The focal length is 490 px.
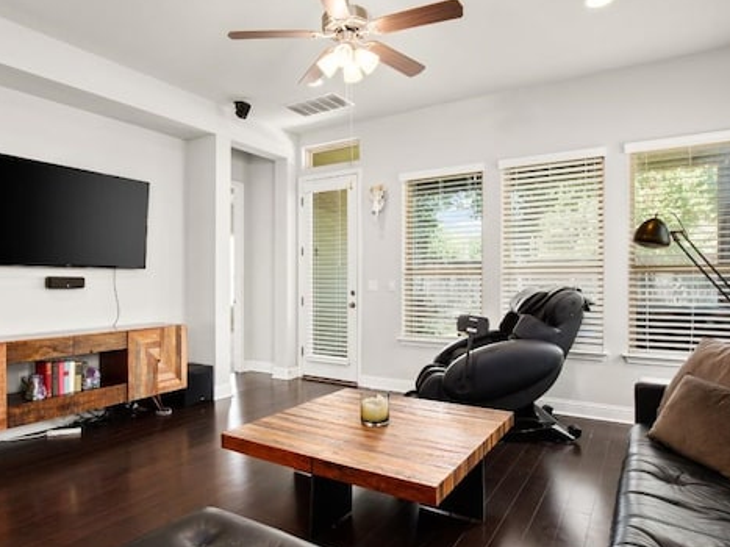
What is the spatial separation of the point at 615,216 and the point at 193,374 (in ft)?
12.8

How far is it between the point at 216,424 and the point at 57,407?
45.0 inches

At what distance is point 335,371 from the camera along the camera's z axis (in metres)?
5.56

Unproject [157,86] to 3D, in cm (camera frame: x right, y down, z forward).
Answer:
(-178, -159, 413)

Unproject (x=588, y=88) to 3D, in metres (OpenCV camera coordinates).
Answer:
(1.86, -1.54, 4.19)

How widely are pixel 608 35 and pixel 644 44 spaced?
356 millimetres

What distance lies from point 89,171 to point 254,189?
7.40ft

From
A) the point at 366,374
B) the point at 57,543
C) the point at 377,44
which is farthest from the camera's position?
the point at 366,374

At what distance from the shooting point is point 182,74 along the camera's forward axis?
4.03 metres

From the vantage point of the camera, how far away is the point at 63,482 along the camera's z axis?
2768mm

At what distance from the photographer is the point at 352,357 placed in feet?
17.8

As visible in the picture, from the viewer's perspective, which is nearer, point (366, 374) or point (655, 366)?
point (655, 366)

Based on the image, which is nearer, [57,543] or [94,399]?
[57,543]

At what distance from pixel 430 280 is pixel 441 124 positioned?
1538mm

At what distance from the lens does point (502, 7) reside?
10.2 ft

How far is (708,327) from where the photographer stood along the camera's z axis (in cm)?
377

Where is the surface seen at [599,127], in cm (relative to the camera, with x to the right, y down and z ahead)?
(192, -120, 415)

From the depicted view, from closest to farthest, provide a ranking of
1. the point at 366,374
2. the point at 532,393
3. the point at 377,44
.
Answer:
1. the point at 377,44
2. the point at 532,393
3. the point at 366,374

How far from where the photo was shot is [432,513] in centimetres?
244

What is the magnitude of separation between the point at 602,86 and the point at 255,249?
4.02 m

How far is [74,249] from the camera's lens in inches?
152

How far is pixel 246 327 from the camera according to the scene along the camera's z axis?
6.11 m

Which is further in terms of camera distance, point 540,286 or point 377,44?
point 540,286
